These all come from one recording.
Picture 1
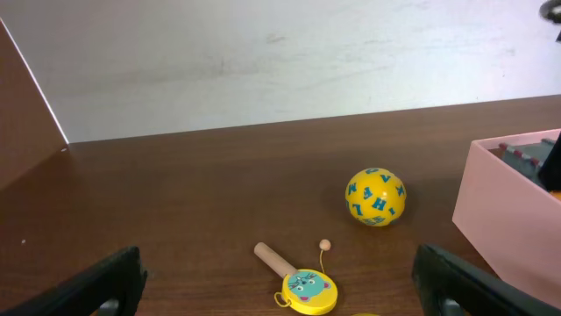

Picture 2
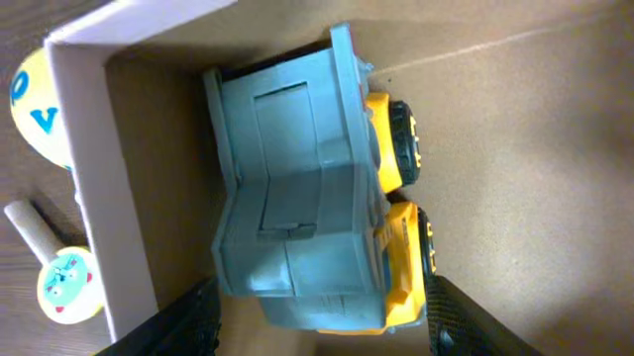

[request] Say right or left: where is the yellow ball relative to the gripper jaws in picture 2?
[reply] Left
